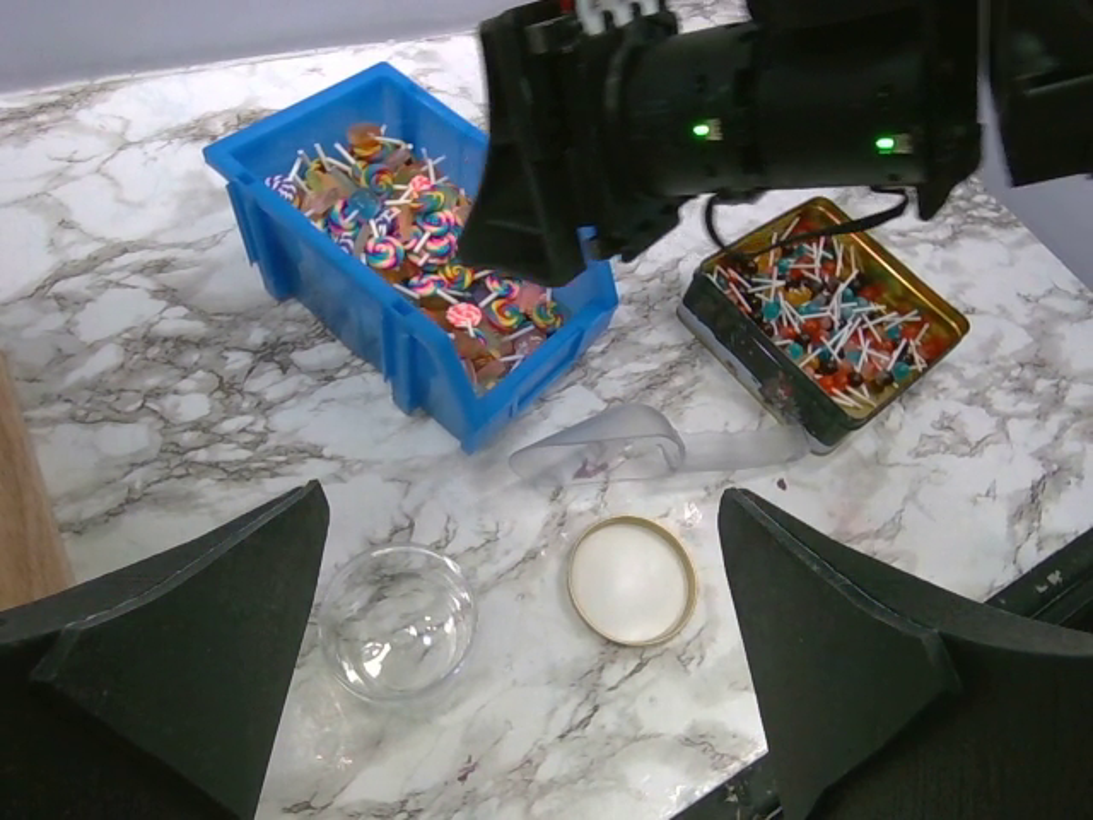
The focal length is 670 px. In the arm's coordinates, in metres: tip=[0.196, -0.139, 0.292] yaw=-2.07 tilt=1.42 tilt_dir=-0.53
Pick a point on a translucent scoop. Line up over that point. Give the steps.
Translucent scoop: at (627, 443)
Going straight down, the gripper lands at: (460, 697)
Offset right in the picture ≈ 0.109 m
Offset up in the picture ≈ 0.176 m
Picture right, in the arm's axes = (cos(yaw), sin(yaw)) = (cos(-2.07), sin(-2.07)) = (-0.479, -0.878)
Picture up, in the arm's axes = (-sin(yaw), cos(yaw)) = (0.878, -0.479)
Move = offset right × picture right + offset up × picture up = 0.109 × (-0.479, -0.878) + 0.176 × (0.878, -0.479) = (0.102, -0.180) m
Goal = tip + move = (0.196, -0.139) + (0.102, -0.180) = (0.298, -0.319) m
Distance to move = √(0.102² + (-0.180)²) = 0.207 m
Lined up before moving (within 0.02 m)? 0.207 ≥ 0.02, so no
